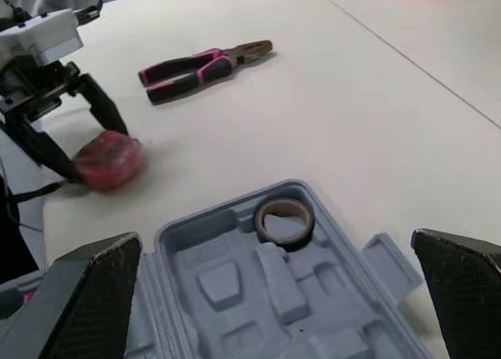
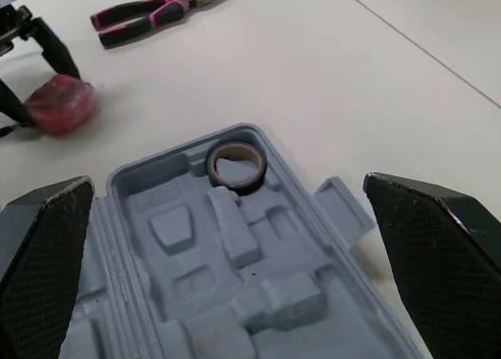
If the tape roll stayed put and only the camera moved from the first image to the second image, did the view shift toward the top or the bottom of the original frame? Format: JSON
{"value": "the bottom"}

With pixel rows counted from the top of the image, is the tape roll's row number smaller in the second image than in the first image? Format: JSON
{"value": "yes"}

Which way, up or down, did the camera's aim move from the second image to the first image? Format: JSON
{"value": "up"}

